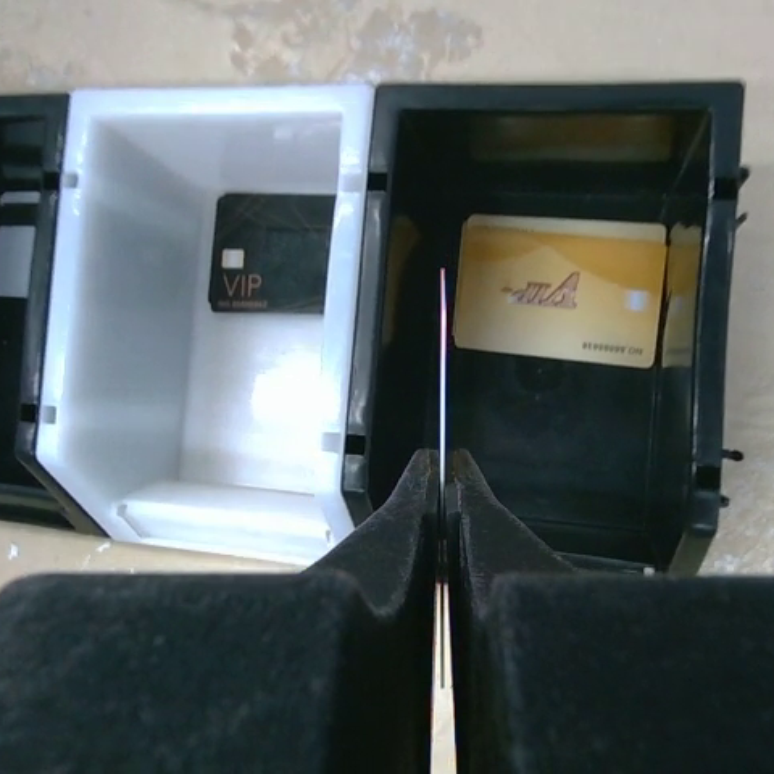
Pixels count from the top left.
To line the gold card at [558, 291] up horizontally with the dark card at [271, 253] in the image, which way should it not slide, right or left? right
To widen the gap between the dark card at [271, 253] and the gold card at [558, 291], which way in the picture should the dark card at [271, 253] be slid, left or right? left
